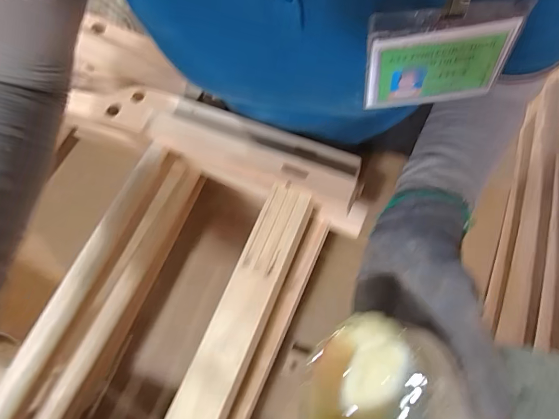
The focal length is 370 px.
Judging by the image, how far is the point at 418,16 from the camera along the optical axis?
0.652 ft

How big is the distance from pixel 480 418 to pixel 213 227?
47.2cm

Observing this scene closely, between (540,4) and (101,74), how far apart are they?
48.7 cm

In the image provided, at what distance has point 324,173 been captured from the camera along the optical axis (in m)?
0.370

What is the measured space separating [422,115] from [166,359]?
1.593ft

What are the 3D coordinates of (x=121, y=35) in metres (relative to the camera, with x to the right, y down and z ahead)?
(-0.203, -0.229, 0.495)

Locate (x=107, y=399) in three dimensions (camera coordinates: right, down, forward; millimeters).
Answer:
(-227, 254, 560)

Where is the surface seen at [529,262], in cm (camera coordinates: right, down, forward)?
(29.4, 6.3, 40.3)

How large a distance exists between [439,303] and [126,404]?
508 mm

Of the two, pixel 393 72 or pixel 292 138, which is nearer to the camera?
pixel 393 72

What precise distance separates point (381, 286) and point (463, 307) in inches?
2.28

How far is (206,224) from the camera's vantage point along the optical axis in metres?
0.591

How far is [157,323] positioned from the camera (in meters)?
0.579

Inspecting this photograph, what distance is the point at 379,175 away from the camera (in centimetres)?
59.4

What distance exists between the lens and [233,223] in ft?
1.904

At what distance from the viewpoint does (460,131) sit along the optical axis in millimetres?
285

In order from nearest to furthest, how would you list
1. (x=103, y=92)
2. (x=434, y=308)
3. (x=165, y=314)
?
(x=434, y=308)
(x=103, y=92)
(x=165, y=314)

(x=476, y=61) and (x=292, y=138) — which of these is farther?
(x=292, y=138)

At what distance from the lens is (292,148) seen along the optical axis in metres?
0.433

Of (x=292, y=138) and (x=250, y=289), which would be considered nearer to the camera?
(x=250, y=289)

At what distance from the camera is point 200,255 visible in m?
0.590

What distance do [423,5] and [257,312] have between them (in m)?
0.285

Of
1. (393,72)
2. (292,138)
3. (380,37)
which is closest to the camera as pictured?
(380,37)
